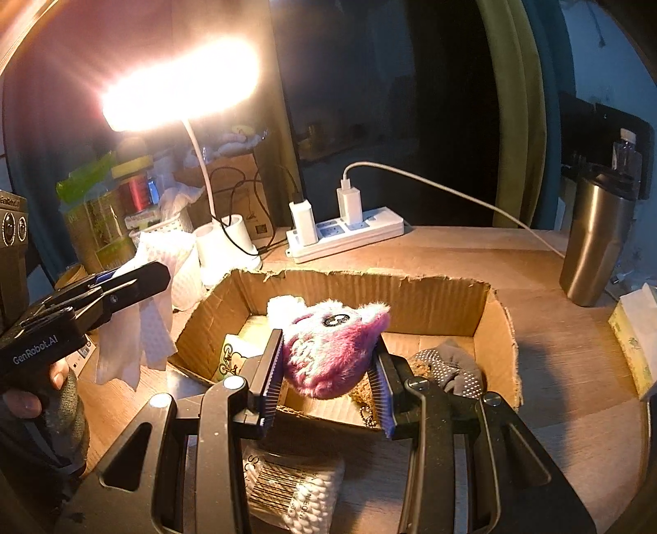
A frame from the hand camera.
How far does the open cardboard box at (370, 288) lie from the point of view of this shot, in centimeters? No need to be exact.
Estimated at 22 cm.
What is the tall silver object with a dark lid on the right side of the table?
It looks like a metal tumbler or travel mug.
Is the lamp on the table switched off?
No, the lamp is shining brightly.
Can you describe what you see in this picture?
A black two-jawed gripper holds a fluffy pink toy over an open cardboard box on a wooden table, with a lit lamp, a white power strip and a metal tumbler around it.
